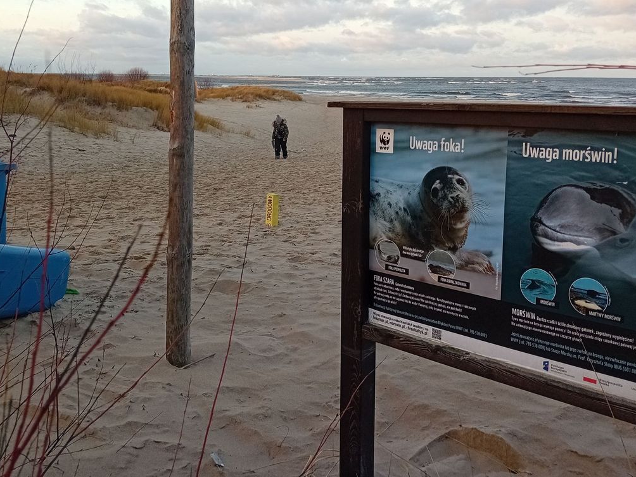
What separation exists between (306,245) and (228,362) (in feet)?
11.1

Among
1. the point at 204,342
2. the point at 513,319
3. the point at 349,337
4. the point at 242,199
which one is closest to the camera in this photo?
the point at 513,319

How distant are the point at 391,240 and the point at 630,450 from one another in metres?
1.89

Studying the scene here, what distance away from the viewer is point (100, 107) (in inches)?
877

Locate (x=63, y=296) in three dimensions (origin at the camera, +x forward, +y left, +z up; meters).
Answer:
(5.18, 2.02, -0.46)

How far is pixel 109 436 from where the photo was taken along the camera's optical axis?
134 inches

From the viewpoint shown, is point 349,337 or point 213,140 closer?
point 349,337

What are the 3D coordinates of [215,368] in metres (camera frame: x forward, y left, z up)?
(4.32, 0.68, -0.86)

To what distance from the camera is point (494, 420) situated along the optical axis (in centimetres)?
366

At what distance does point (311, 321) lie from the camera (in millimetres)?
5201

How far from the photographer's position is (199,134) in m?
22.1

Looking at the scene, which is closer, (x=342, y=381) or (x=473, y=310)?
(x=473, y=310)

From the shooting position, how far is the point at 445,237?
237 cm

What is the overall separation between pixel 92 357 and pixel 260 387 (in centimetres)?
117

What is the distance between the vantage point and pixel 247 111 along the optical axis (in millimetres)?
39796

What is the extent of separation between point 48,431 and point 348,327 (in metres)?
1.64

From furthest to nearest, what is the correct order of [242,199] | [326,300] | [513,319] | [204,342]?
[242,199] → [326,300] → [204,342] → [513,319]

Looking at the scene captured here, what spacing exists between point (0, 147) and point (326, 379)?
13.1m

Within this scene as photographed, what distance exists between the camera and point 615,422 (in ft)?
11.7

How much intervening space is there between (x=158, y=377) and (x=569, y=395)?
9.13ft

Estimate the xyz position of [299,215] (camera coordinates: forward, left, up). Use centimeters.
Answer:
(959, 27, 34)

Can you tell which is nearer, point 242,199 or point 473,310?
point 473,310

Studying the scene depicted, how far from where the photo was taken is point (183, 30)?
4003mm
